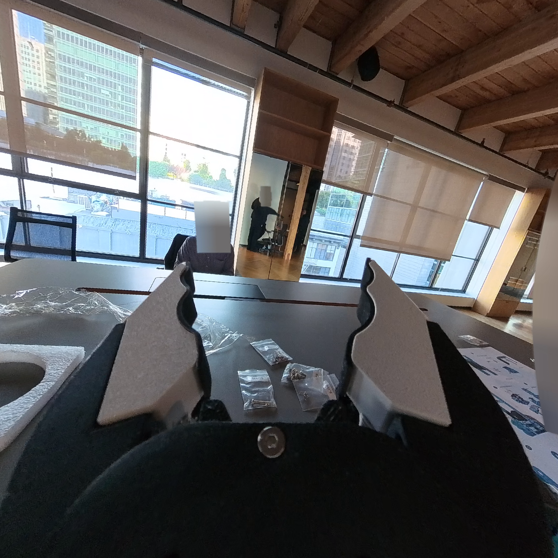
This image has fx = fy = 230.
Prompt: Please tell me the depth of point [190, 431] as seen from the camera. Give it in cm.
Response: That's 5.2 centimetres.

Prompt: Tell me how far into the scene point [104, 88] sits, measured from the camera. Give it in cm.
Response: Its depth is about 260.8 centimetres.

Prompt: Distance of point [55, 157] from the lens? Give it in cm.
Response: Close to 268.1 centimetres.

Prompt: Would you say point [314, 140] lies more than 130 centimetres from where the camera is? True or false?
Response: True.

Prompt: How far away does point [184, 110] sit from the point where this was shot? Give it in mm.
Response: Close to 2894 millimetres.

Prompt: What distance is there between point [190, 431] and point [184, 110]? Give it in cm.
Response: I get 372.6 centimetres.

